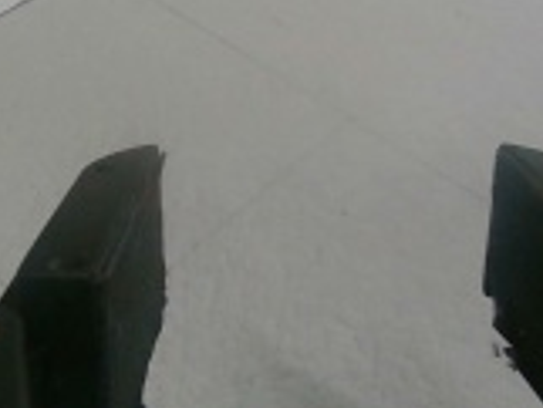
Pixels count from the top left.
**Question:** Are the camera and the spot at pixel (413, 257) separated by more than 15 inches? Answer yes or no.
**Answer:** No

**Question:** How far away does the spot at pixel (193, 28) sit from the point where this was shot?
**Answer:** 22 centimeters

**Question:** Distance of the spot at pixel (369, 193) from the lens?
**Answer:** 18 centimeters

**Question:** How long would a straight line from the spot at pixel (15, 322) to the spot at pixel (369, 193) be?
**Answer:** 12 centimeters

